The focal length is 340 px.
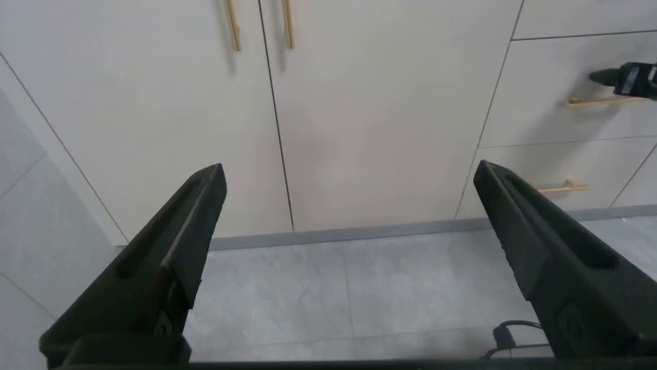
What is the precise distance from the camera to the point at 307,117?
2.122 feet

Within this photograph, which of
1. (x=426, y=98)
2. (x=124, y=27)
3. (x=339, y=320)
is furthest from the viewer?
(x=339, y=320)

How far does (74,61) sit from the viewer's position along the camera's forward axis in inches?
20.87

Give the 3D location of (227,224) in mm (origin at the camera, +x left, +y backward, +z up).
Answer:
(249, -819, -92)

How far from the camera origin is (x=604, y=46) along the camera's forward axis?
60.4 cm

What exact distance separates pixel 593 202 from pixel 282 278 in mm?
890

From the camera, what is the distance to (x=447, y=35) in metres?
0.562

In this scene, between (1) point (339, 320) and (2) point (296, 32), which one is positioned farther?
(1) point (339, 320)

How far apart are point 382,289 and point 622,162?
26.80 inches

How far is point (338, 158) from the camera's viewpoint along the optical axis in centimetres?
72.2

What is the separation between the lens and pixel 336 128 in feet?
2.193

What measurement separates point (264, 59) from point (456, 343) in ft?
2.415

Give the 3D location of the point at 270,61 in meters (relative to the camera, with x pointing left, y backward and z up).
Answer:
(0.099, -0.567, 0.214)

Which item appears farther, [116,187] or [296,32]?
[116,187]

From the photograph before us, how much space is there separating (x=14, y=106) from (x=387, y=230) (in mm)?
866

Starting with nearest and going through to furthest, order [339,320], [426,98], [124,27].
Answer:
[124,27]
[426,98]
[339,320]

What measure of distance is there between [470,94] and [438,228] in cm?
46.4

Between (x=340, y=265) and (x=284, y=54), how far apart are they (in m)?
0.582

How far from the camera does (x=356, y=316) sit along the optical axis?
82.3 centimetres

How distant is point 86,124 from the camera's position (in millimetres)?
604

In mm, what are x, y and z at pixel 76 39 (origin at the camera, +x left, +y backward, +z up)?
(391, -509, 228)

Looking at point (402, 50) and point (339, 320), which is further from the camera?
point (339, 320)

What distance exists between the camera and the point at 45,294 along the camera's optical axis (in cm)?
60.7
